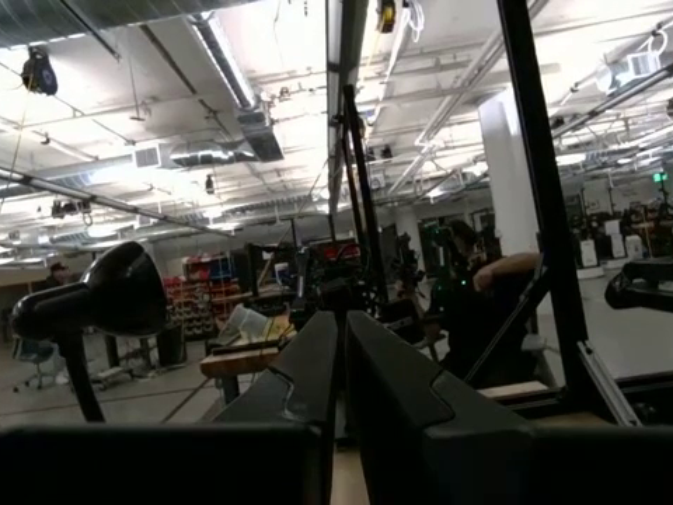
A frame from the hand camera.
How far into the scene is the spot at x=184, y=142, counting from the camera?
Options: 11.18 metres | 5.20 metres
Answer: 5.20 metres
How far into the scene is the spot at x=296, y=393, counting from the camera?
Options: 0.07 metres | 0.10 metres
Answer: 0.07 metres
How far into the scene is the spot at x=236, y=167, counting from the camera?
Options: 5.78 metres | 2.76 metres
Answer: 5.78 metres
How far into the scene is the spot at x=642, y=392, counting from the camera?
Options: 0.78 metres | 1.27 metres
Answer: 0.78 metres
